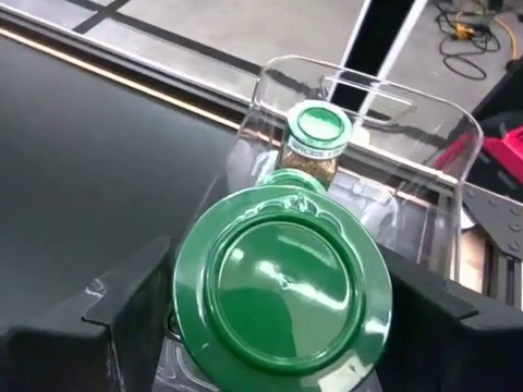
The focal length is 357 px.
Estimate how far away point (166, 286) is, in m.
0.088
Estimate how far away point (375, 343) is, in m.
0.071
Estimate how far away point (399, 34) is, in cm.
105.9
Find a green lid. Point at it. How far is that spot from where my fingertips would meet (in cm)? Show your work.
Where the fingertips would meet: at (269, 254), depth ≈ 10.9 cm
Green lid: at (283, 277), depth ≈ 7.4 cm
Forward = object depth − fingertip depth = 7.4 − 10.9 = -3.5 cm
Right of the fingertips ≈ 0.0 cm
Down from the fingertips ≈ -0.1 cm
Distance = √(forward² + right² + down²) = √((-3.5)² + 0.0² + (-0.1)²) = 3.5 cm
